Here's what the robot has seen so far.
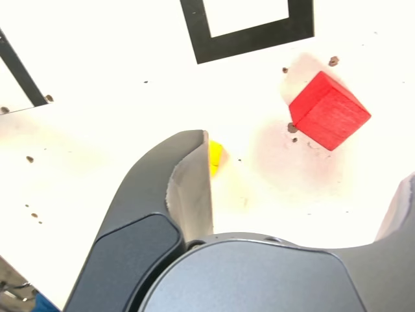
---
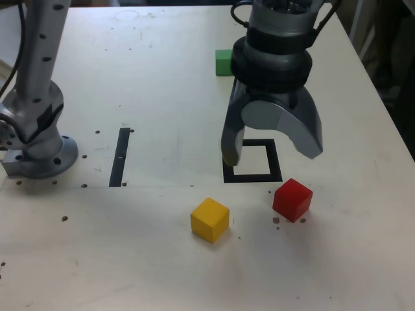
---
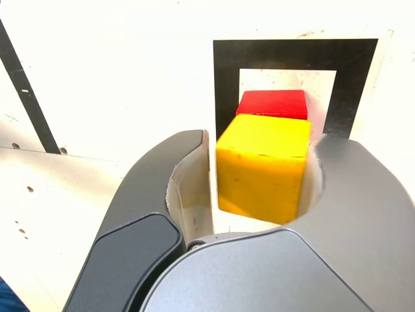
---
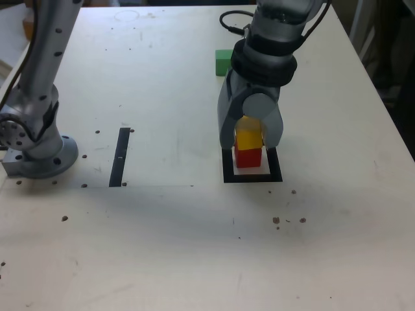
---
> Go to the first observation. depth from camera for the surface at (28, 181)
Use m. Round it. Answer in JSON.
{"answer_m": 0.35}
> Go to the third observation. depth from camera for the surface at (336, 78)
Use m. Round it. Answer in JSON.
{"answer_m": 0.16}
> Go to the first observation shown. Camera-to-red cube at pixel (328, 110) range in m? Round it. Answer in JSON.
{"answer_m": 0.19}
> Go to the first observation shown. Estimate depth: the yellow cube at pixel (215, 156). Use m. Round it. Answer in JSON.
{"answer_m": 0.25}
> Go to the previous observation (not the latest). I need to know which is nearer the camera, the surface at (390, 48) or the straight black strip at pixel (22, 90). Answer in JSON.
{"answer": "surface at (390, 48)"}
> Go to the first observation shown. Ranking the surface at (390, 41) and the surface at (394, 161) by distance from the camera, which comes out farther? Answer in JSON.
{"answer": "surface at (394, 161)"}
